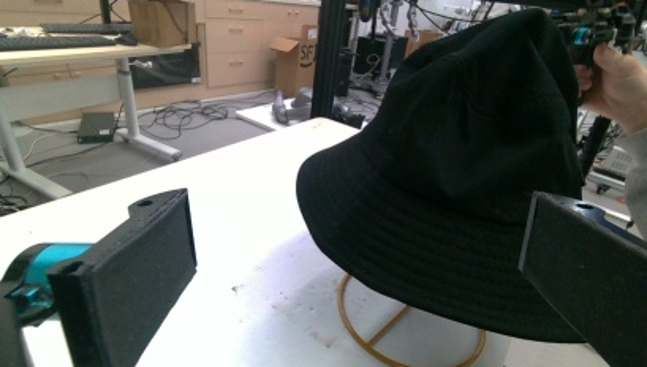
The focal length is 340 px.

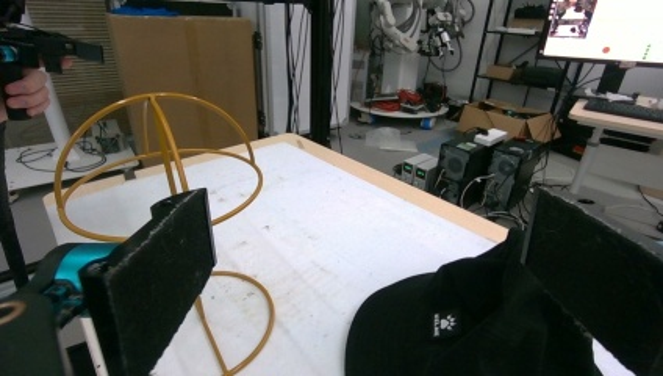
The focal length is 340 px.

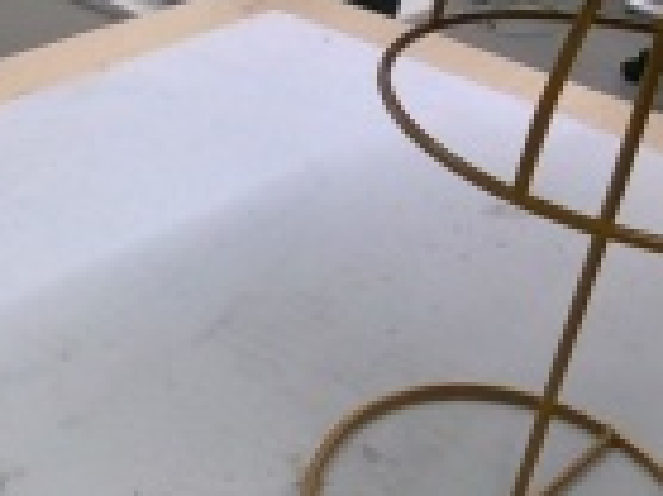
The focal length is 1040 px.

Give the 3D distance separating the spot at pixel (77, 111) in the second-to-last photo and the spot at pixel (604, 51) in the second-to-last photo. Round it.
2.9m.
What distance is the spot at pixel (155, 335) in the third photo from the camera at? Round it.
0.5m.
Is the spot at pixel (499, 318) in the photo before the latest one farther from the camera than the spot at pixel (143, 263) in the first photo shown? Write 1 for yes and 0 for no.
1
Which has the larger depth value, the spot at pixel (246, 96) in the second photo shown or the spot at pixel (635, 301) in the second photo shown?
The spot at pixel (246, 96) in the second photo shown.
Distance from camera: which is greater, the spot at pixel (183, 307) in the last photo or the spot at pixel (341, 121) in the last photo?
The spot at pixel (341, 121) in the last photo.
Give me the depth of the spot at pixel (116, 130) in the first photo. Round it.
2.1m.
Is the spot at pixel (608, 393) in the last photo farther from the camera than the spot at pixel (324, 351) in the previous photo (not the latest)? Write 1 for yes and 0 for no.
1
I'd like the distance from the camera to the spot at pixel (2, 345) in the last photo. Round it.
0.5m.
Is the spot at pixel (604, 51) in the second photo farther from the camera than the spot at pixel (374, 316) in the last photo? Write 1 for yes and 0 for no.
1
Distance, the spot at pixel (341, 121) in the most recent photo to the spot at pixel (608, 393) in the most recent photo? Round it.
0.3m.
